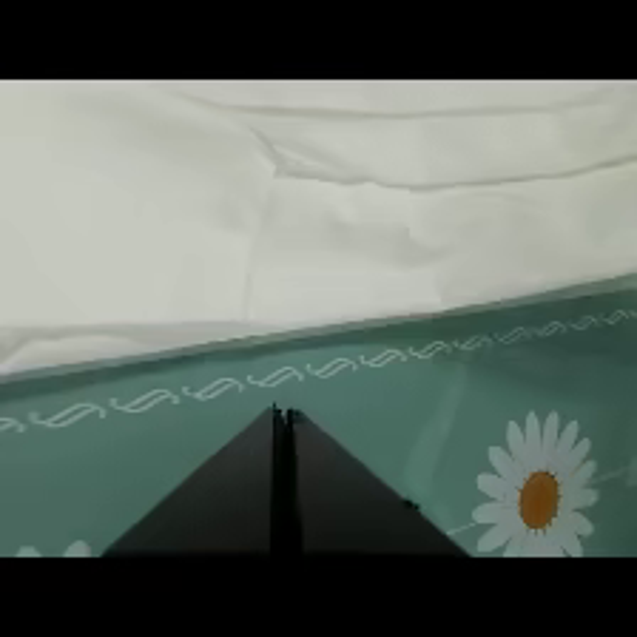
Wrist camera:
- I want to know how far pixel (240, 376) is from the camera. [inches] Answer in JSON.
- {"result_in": 13.4}
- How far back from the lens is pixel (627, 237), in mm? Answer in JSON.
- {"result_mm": 495}
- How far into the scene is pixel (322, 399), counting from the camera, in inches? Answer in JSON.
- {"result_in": 14.3}
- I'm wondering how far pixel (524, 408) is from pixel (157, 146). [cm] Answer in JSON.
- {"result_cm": 28.0}
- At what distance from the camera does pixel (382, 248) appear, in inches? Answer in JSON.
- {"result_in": 15.1}
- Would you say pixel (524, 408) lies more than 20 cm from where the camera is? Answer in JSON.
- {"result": true}
